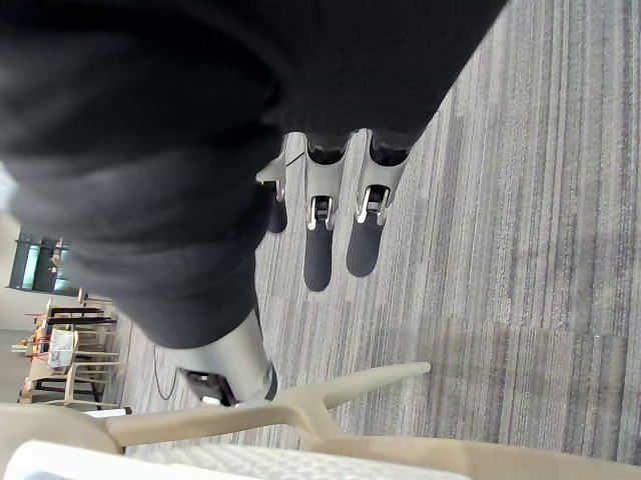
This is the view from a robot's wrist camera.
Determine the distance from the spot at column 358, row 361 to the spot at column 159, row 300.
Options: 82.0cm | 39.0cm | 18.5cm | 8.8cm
82.0cm

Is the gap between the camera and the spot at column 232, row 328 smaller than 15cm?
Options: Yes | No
Yes

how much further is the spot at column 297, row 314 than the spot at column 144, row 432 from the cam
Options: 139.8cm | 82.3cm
82.3cm

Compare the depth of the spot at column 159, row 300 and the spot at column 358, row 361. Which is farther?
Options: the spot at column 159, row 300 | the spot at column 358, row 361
the spot at column 358, row 361

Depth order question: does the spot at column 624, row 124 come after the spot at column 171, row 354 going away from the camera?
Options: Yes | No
Yes

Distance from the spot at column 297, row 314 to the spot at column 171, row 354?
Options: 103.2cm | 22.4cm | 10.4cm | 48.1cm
103.2cm

